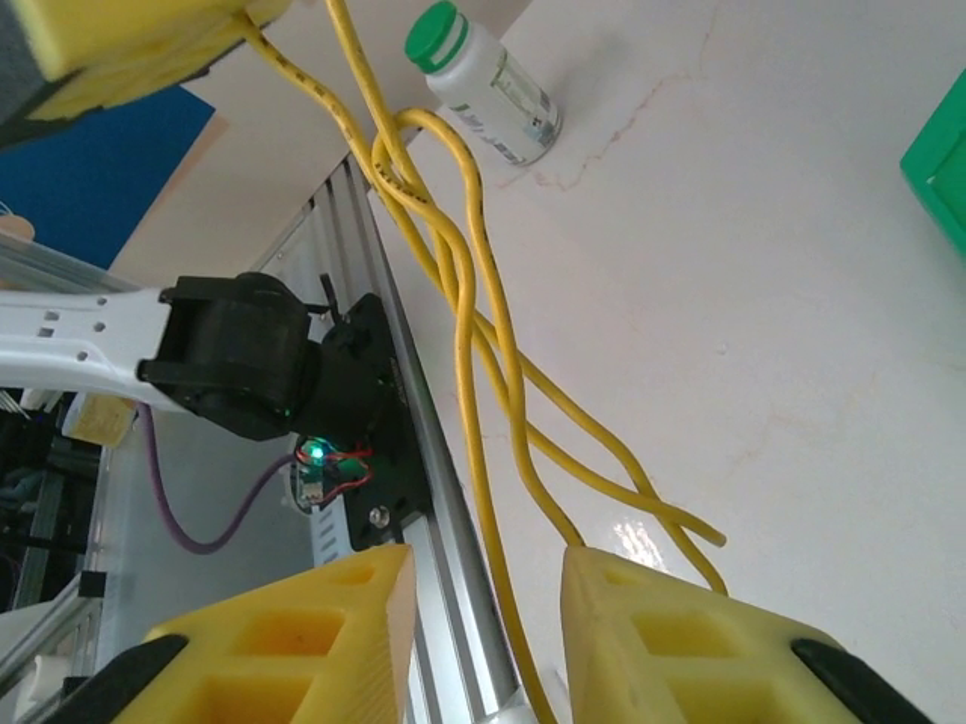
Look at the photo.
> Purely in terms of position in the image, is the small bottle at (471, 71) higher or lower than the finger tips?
Higher
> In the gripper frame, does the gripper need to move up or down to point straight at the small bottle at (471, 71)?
Up
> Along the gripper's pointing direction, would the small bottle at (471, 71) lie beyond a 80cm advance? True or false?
False
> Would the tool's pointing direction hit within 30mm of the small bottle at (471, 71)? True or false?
False
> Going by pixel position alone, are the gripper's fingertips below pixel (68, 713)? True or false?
False
